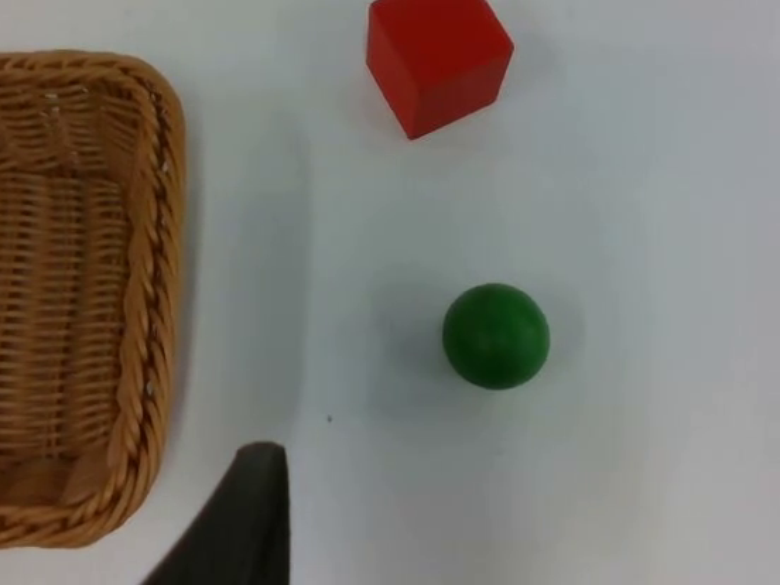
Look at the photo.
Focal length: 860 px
- I'm about to grab the green ball at (496, 335). How wide is it in millimeters? No need to be exact. Just the number.
= 44
- How long would a straight line from the red cube at (440, 48) to the green ball at (496, 335) be in millimeters? No need to be exact. Just the number.
= 130
